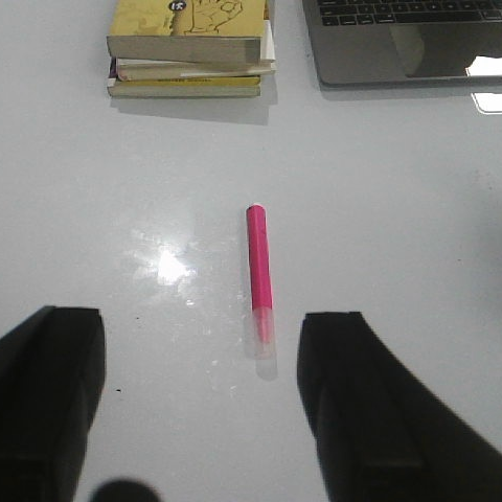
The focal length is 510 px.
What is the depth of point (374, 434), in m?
0.08
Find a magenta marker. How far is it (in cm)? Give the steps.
Pixel: (258, 248)
Edges: (255, 204), (265, 357)
Size in the image = sqrt((265 - 255)^2 + (357 - 204)^2) = 153 px
True size: about 12.4 cm
Depth = focal length * true size / size in the image = 510 * 12.4 / 153 = 41.3 cm
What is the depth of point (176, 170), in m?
0.47
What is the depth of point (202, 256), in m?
0.42
